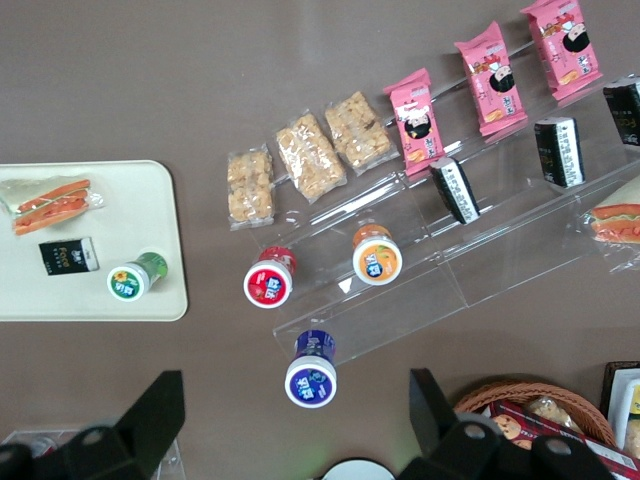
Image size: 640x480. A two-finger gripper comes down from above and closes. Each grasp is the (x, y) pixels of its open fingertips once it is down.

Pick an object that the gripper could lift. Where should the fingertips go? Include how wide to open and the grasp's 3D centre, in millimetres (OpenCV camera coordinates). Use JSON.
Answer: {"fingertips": [[433, 199], [471, 179]], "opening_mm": 50, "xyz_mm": [154, -61, 462]}

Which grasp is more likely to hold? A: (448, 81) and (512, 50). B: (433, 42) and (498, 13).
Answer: A

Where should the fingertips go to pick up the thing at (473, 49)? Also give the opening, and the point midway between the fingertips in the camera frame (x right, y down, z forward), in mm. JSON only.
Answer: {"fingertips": [[455, 105], [518, 75]], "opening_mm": 87, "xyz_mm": [214, -198, 504]}

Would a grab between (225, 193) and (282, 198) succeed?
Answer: Yes

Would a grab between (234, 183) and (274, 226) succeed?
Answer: No

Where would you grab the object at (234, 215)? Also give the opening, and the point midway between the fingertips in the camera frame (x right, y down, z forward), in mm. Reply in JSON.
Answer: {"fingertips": [[224, 189], [280, 185]], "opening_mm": 83, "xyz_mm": [-105, -77, 562]}

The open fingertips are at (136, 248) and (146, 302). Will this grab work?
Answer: Yes

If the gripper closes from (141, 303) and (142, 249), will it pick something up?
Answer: Yes

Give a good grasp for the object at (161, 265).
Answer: [[121, 256], [152, 295]]

